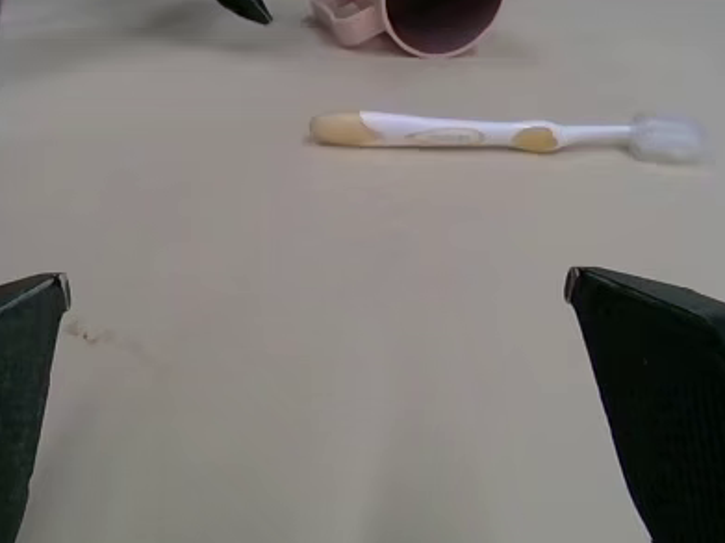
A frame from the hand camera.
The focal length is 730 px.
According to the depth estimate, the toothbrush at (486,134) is 13.0 in from the camera.
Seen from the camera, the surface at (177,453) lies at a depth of 7.0 in.
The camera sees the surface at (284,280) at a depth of 9.5 in.
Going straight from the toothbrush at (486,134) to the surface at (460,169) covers 0.9 in.
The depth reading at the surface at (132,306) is 8.8 in.
